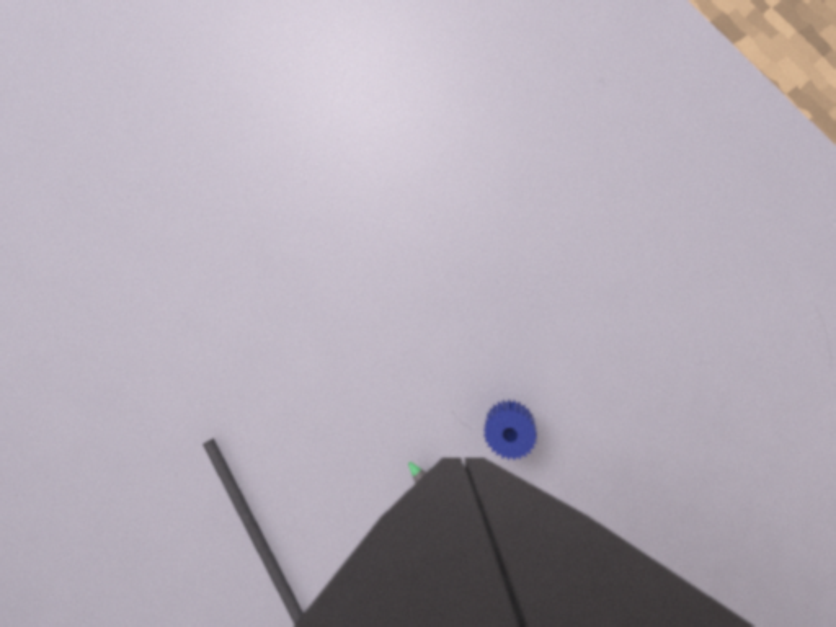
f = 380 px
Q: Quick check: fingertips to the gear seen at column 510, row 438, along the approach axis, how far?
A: approximately 6.6 centimetres
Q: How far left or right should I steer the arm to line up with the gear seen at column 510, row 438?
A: 2.8 centimetres to the right
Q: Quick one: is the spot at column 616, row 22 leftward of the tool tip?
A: no
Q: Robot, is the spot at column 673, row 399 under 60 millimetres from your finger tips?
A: no
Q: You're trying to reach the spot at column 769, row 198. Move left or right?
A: right
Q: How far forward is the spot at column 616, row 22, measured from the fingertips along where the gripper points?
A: approximately 6.7 centimetres
